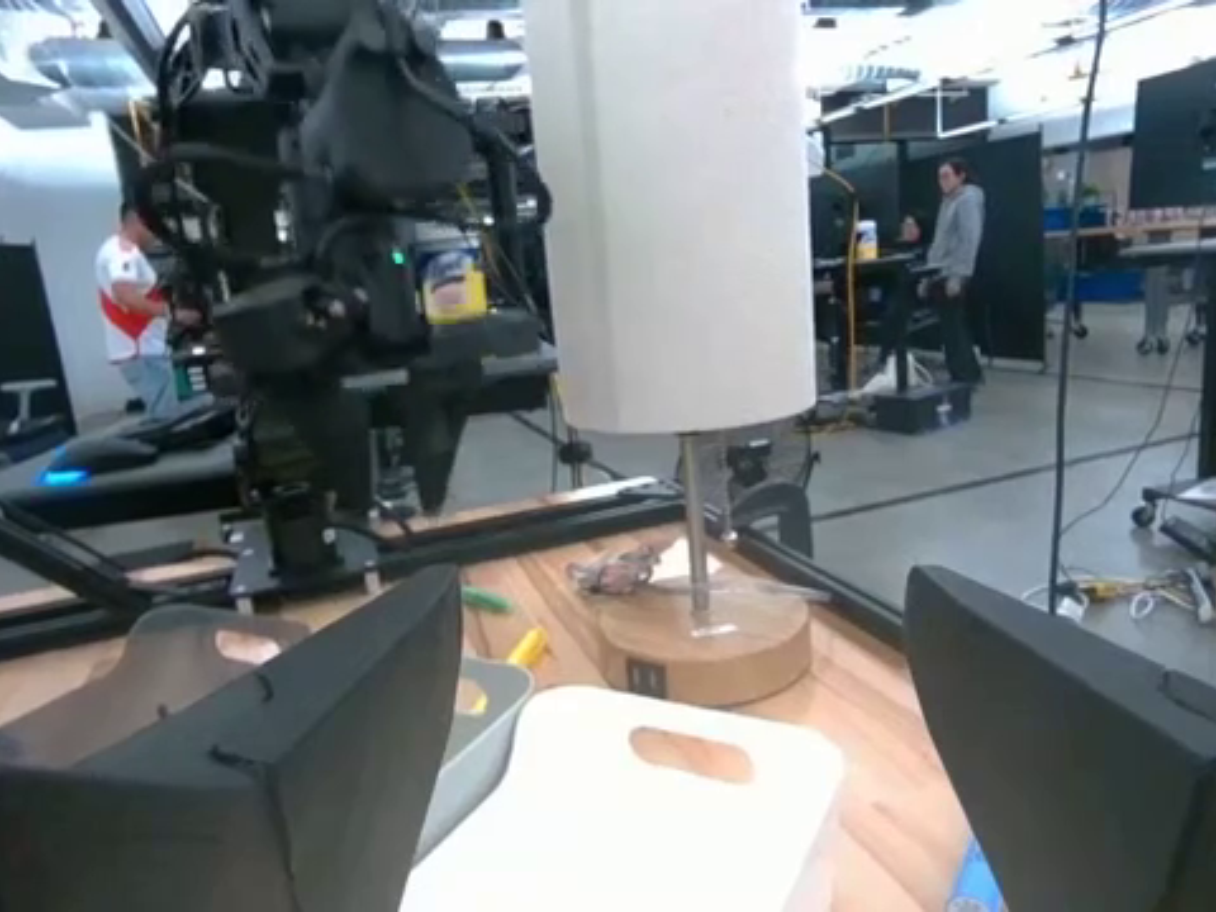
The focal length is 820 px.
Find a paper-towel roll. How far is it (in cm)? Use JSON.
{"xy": [665, 74], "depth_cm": 38.7}
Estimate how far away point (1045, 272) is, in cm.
436.9
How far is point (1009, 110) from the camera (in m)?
4.915
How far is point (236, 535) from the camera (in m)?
0.839
